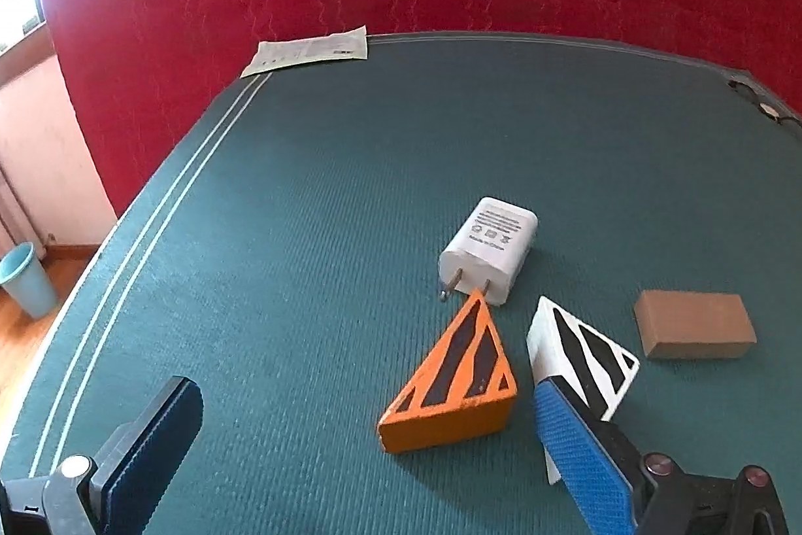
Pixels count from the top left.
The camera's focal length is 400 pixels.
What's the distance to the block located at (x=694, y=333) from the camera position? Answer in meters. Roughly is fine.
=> About 0.12 meters.
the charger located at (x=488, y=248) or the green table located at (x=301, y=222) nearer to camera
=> The charger is in front.
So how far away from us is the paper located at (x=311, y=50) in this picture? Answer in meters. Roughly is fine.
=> Roughly 0.42 meters.
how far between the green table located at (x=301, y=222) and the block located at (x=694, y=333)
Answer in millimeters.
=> Straight line: 198 millimeters.
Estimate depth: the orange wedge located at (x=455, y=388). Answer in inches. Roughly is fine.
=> 4 inches from the camera.
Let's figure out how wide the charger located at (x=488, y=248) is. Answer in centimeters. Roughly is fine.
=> Looks like 3 centimeters.
